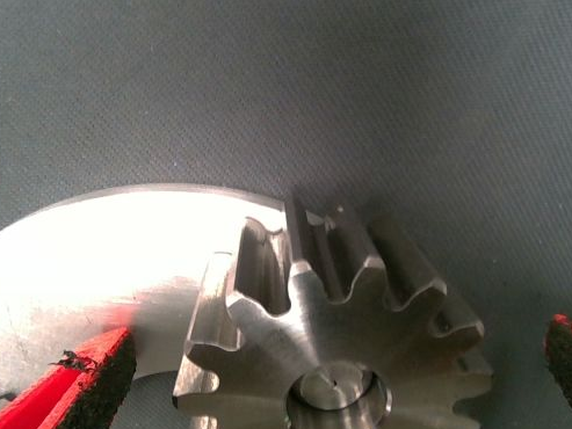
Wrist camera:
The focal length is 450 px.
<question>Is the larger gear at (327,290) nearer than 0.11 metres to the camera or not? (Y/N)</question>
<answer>Y</answer>
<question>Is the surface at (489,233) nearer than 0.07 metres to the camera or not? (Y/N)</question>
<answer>N</answer>
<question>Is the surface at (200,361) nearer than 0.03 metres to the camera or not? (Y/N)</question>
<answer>N</answer>
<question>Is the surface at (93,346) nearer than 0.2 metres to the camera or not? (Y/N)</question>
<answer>Y</answer>
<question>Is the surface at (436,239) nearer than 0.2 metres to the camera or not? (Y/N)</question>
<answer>Y</answer>
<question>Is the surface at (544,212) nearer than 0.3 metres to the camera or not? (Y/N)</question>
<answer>Y</answer>
